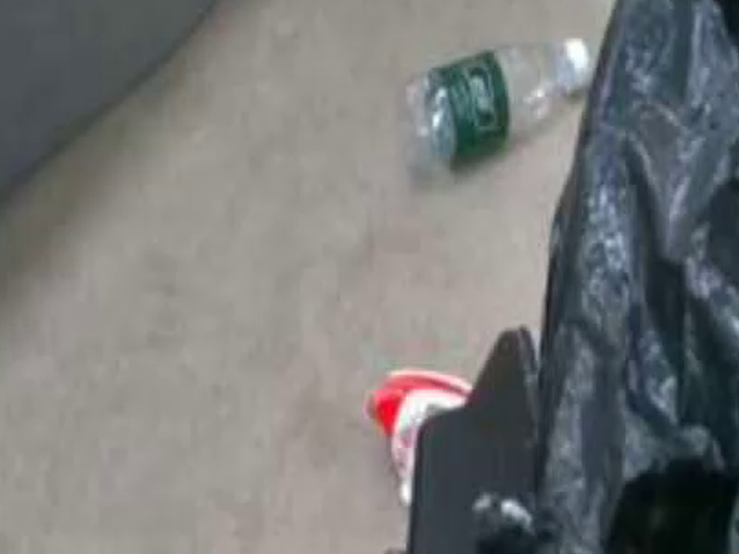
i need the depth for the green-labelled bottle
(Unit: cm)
Around 71.6 centimetres.
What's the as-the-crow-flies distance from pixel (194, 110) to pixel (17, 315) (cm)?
23.6 centimetres or so.
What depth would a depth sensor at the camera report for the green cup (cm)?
There isn't a green cup in this view.
